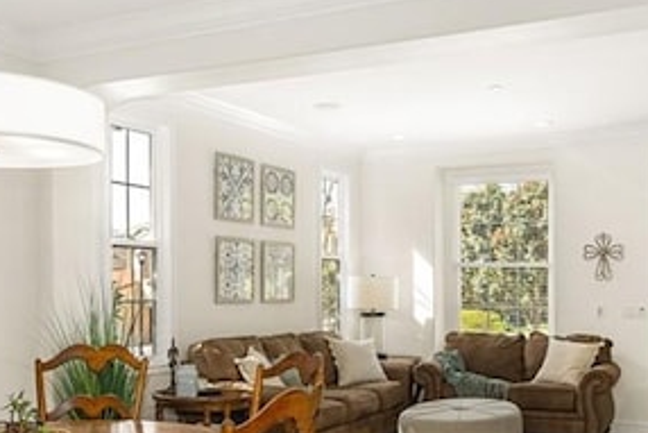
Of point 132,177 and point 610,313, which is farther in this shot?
point 610,313

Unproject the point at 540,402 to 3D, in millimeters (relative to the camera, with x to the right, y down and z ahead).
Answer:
(1706, 1462, 6272)

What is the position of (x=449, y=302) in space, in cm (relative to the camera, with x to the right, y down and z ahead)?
(121, 83, 777)

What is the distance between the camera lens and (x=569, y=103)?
20.0 ft

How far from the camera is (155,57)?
4.36 meters

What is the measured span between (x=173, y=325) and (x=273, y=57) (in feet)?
7.97

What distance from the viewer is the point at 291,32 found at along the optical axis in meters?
3.98

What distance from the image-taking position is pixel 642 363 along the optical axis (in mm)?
6842

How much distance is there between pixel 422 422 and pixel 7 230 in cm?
266

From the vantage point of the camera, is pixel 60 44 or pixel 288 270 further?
pixel 288 270

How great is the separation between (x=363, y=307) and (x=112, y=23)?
3.86 meters

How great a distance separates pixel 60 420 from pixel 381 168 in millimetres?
5267

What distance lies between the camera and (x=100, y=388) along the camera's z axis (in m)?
4.18

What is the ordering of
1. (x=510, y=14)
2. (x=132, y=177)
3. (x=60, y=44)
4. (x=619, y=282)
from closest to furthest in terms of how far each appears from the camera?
(x=510, y=14) < (x=60, y=44) < (x=132, y=177) < (x=619, y=282)

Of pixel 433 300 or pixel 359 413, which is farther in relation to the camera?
pixel 433 300

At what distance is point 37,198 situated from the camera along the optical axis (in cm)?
467

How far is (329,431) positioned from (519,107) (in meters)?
2.81

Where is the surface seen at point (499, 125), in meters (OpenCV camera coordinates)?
(1.49, -0.75, 6.94)

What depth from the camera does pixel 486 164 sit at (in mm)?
7675

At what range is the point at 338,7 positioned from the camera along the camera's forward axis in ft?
12.7

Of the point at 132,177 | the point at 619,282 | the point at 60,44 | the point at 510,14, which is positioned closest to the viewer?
the point at 510,14

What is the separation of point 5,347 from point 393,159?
4564 mm

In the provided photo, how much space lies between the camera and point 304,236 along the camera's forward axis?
734 centimetres
